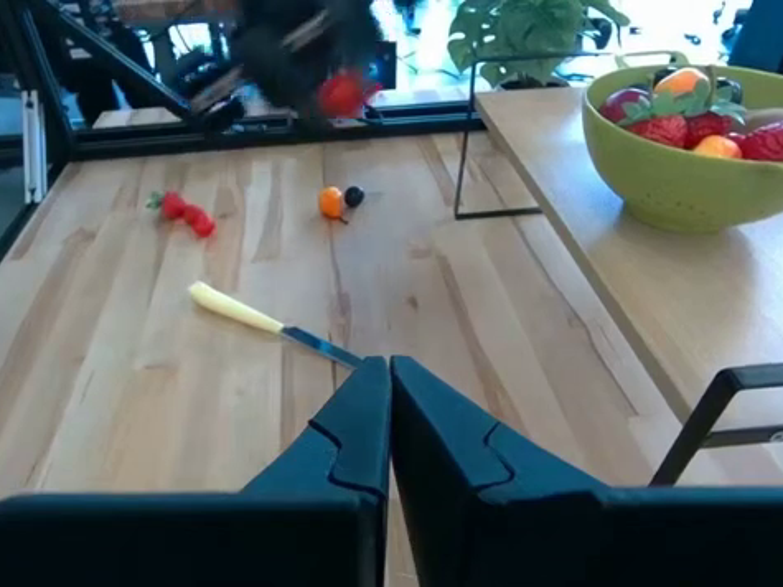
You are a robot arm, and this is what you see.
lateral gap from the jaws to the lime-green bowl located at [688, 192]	right: 17.7 centimetres
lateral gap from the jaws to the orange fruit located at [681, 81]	right: 18.5 centimetres
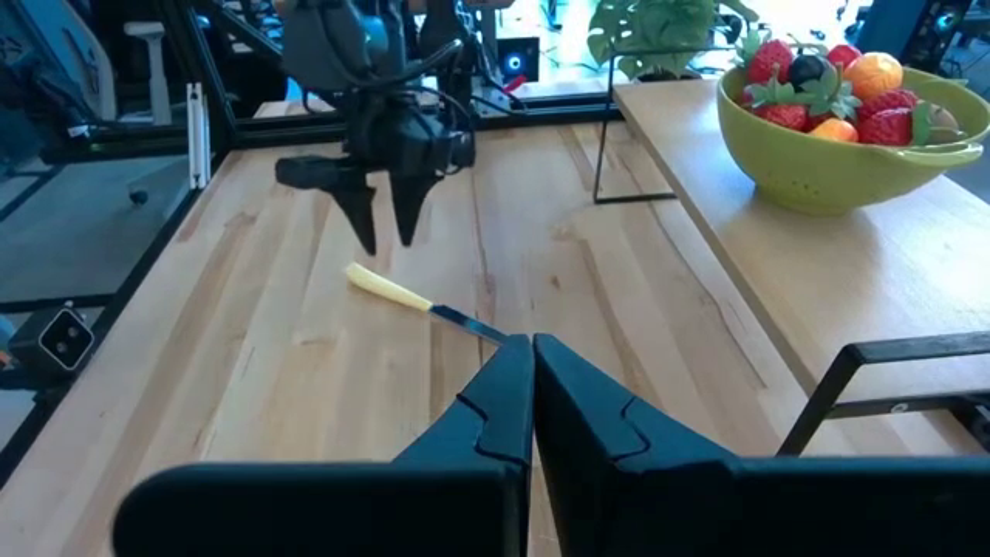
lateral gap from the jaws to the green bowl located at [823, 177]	right: 18.0 centimetres
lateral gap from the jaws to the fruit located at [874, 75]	right: 21.2 centimetres
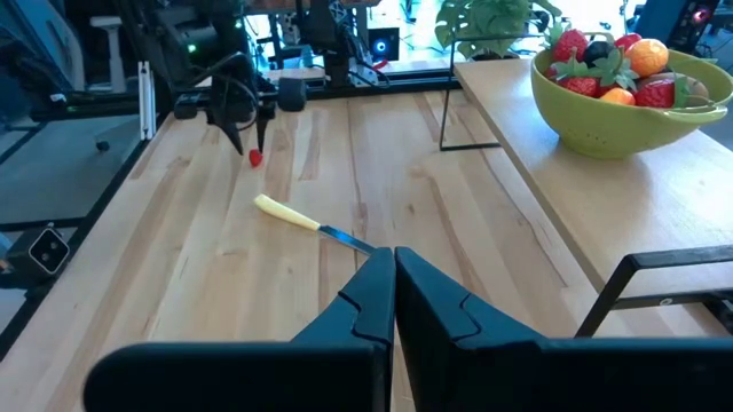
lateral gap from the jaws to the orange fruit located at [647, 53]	right: 21.2 centimetres
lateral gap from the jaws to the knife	left: 13.1 centimetres
